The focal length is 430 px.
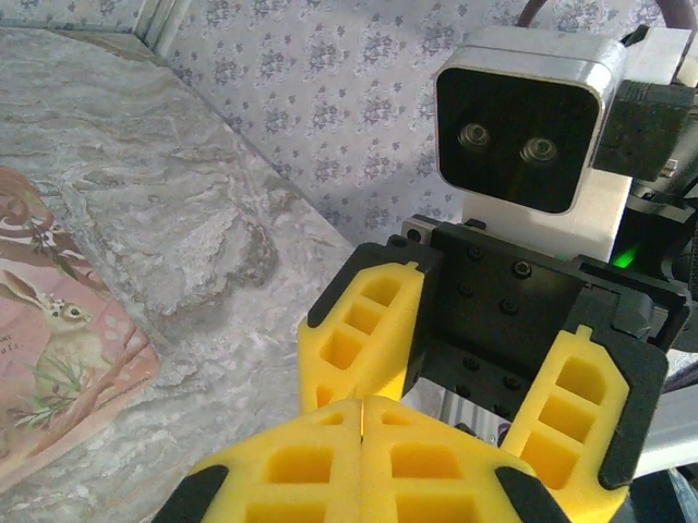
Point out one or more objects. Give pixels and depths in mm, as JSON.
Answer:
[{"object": "pink-orange patterned box", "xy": [55, 338], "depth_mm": 240}]

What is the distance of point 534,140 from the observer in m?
0.11

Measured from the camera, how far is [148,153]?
0.51 m

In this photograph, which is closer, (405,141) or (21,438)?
(21,438)

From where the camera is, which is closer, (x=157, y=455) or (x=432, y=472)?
(x=432, y=472)

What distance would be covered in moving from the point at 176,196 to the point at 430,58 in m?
0.40

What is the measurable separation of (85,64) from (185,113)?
0.13 m

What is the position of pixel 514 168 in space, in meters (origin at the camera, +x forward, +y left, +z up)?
(0.121, -0.045, 0.027)

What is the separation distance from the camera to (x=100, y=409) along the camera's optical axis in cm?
23.7

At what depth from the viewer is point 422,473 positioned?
7.2 cm

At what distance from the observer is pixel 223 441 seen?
35.6cm

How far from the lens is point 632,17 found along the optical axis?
1.608 ft

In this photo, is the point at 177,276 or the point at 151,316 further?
the point at 177,276

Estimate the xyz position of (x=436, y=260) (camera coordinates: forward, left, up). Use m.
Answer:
(0.144, -0.028, 0.000)

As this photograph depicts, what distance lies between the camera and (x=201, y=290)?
438 mm

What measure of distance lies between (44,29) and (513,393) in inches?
26.18

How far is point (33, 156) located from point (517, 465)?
493mm

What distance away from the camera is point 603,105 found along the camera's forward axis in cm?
9.5
